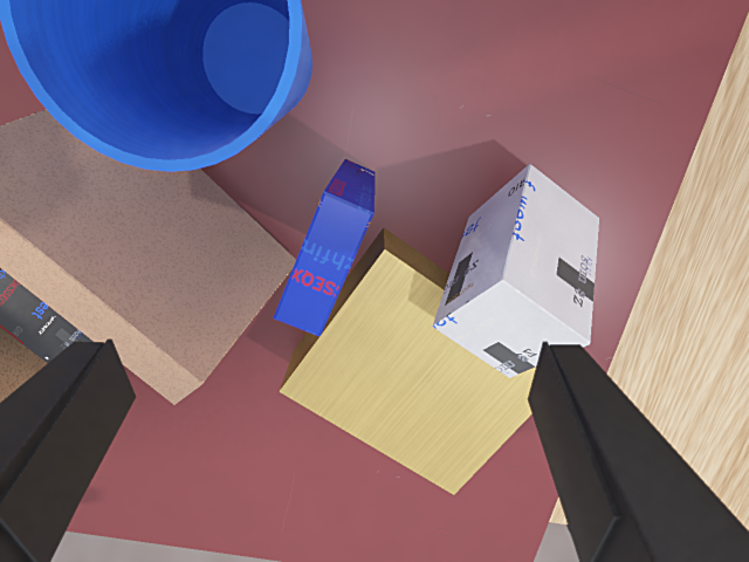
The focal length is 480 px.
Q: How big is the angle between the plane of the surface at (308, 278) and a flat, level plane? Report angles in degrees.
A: ~0°
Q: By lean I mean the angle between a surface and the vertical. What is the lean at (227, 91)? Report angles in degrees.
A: ~89°
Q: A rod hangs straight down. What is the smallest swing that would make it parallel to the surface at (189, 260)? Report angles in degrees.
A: ~25°
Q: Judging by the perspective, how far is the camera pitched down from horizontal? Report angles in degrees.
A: ~71°
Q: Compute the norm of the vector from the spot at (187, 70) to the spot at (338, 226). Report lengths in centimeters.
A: ~11.5 centimetres
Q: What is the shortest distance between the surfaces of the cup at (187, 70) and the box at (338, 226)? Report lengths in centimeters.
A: ~2.2 centimetres
